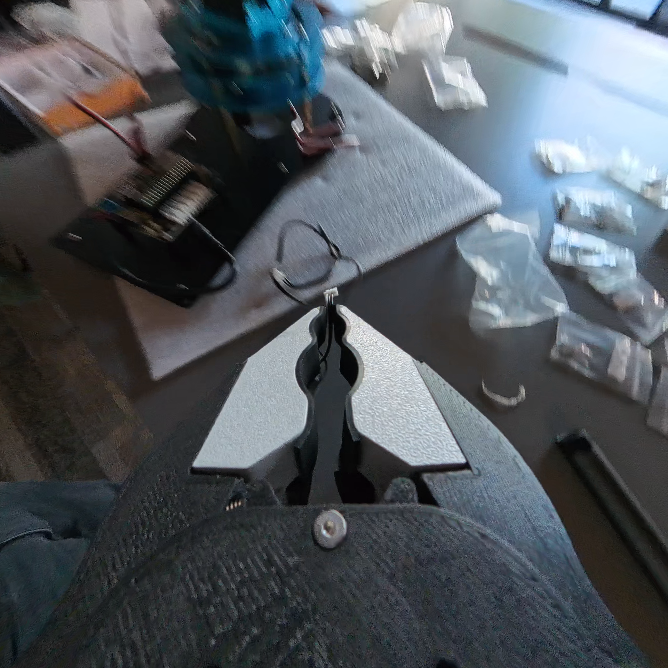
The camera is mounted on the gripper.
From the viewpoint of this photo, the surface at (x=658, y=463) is 0.165 meters away.
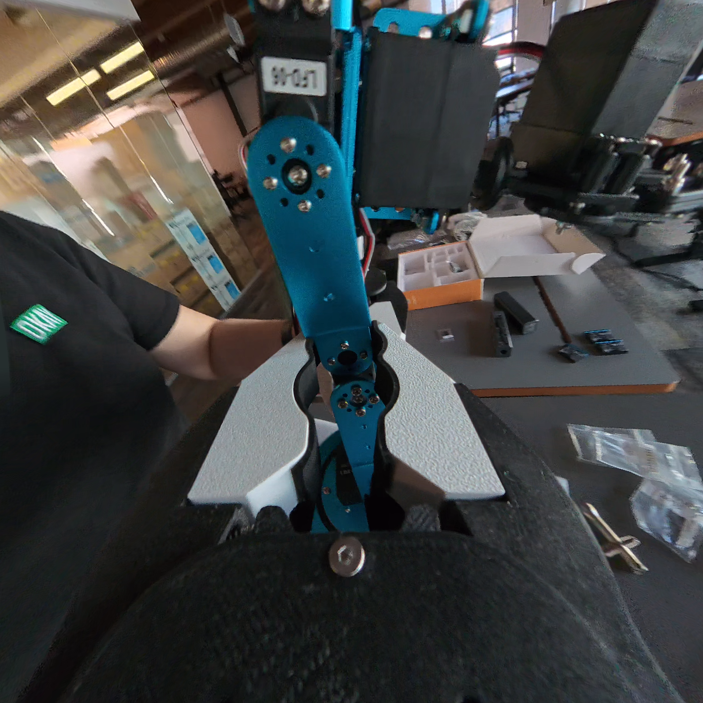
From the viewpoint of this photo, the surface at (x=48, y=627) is 0.226 meters away.
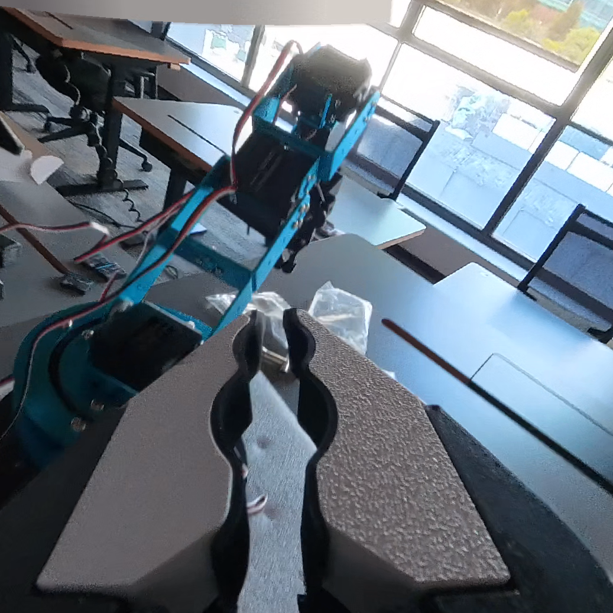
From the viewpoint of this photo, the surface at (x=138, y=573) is 0.060 meters away.
